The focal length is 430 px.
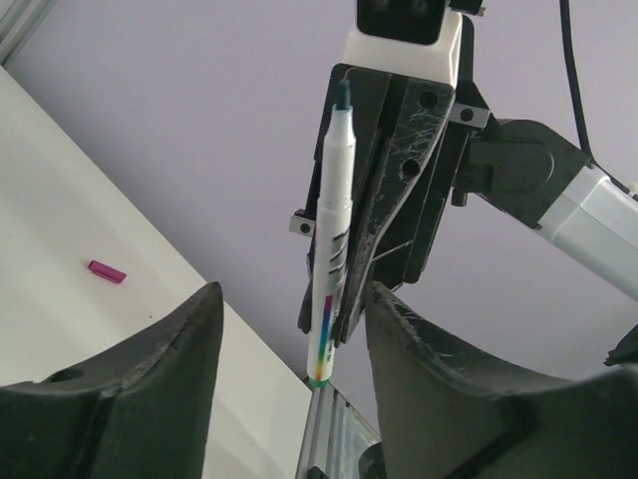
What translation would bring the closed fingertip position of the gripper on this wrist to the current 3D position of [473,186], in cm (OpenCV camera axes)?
(10.7, -5.2, 12.9)

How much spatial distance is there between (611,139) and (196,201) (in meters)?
0.609

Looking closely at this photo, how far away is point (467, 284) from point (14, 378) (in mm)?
586

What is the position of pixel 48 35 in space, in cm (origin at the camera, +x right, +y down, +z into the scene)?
(-41.7, -31.4, 63.4)

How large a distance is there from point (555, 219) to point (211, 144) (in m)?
0.505

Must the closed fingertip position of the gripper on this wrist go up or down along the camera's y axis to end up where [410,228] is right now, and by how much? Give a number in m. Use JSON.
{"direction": "up", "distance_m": 0.024}

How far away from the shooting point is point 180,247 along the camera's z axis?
2.264ft

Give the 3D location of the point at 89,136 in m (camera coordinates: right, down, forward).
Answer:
(-0.366, -0.164, 0.661)

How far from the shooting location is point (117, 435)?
2.43 inches

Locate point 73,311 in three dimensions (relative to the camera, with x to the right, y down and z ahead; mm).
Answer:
(-235, 69, 396)

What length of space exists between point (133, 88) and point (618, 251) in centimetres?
64.6

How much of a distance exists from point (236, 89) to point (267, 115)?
0.060 meters

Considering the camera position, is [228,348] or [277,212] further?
[277,212]

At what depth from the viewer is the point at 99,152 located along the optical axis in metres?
0.664

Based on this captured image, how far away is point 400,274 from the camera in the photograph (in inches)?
8.75

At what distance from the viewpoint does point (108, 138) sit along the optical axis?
661mm

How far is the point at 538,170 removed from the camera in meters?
0.277

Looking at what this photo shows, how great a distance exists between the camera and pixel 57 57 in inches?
25.19

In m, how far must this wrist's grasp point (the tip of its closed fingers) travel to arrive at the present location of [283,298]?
0.561

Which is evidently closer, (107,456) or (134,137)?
(107,456)

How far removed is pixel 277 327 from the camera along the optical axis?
0.713m

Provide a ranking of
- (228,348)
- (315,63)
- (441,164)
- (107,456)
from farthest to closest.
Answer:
(315,63) → (228,348) → (441,164) → (107,456)

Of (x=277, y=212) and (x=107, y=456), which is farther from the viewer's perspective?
(x=277, y=212)

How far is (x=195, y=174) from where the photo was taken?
0.666m

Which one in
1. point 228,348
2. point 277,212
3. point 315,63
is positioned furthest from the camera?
point 277,212

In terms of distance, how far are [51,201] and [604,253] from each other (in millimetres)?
542

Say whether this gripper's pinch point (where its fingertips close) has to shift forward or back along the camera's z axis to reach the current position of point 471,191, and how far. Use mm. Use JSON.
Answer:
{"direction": "forward", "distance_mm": 131}
